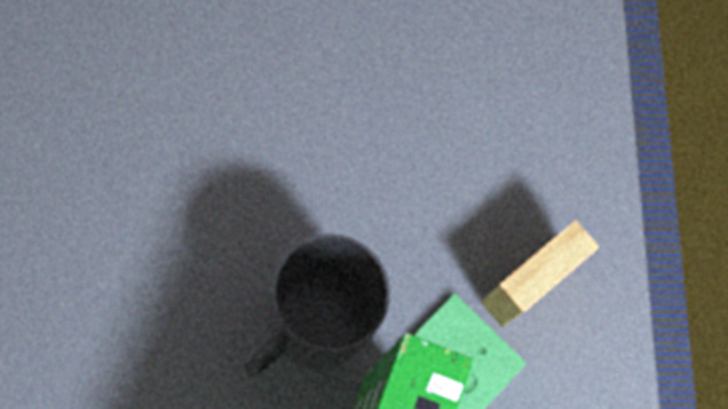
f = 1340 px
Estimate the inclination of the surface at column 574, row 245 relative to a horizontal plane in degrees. 0 deg
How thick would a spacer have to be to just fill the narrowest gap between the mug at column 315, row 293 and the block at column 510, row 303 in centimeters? 8.9 cm
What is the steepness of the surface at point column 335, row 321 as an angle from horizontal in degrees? 0 deg
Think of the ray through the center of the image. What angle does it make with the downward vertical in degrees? 15 deg
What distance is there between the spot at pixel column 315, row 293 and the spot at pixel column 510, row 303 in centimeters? 15.6 cm
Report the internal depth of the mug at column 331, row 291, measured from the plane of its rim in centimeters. 10.8 cm
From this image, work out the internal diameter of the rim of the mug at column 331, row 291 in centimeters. 8.0 cm
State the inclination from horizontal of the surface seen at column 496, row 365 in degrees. 0 deg
